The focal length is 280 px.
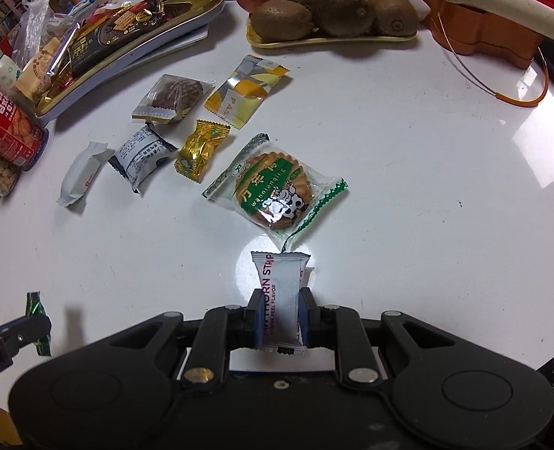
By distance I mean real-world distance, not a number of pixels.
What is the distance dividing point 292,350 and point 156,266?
129 mm

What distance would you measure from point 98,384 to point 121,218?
21.5 cm

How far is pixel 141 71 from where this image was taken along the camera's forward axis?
0.971 feet

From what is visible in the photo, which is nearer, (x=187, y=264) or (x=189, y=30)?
(x=187, y=264)

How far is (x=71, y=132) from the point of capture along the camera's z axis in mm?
292

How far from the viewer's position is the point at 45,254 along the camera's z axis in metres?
0.239

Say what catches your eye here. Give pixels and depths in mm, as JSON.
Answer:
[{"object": "gold candy", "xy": [201, 150], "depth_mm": 213}, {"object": "yellow pack", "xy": [245, 90], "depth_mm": 227}, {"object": "green biscuit pack", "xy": [274, 191], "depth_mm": 184}, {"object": "white hawthorn strip packet", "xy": [281, 296], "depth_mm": 143}, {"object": "brown cookie pack", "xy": [173, 97], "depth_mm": 215}, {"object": "plain white pack", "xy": [79, 172], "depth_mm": 232}]

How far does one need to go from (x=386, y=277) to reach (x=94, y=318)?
247mm

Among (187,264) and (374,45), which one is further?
(374,45)

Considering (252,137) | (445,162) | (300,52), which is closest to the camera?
(445,162)

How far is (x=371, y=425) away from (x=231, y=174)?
0.190 meters

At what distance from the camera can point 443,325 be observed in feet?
0.520

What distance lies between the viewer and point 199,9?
0.778ft

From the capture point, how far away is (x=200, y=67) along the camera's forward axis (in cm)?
27.2

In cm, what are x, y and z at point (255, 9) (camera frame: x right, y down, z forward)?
(-2.4, -22.4, 22.7)

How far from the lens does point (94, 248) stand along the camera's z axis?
0.225 meters

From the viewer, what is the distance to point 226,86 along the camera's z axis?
0.763 feet

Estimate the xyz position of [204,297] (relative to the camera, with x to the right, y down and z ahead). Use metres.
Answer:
(-0.053, 0.053, 0.194)
